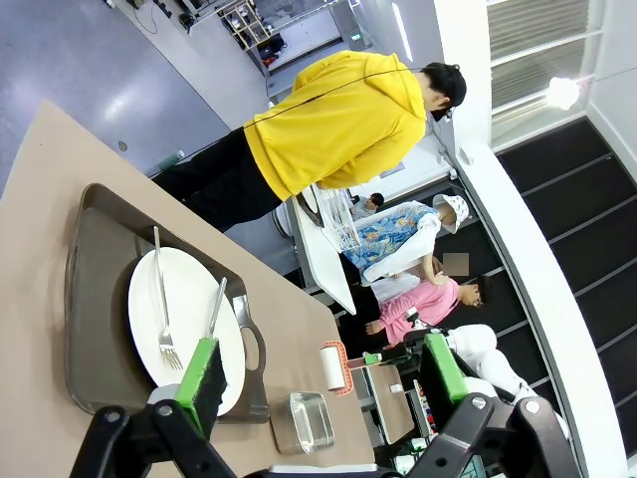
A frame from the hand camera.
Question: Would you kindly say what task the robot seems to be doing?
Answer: Handling tableware on a tray

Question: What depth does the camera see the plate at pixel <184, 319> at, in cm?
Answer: 50.5

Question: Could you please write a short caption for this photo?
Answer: Robot grippers reach over a table set with dishes while several people work in the background.

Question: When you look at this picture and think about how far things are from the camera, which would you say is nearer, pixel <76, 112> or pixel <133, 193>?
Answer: pixel <133, 193>

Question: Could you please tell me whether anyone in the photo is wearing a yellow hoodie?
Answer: Yes, a person standing near the table is wearing a yellow hoodie.

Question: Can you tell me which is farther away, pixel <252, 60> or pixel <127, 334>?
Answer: pixel <252, 60>

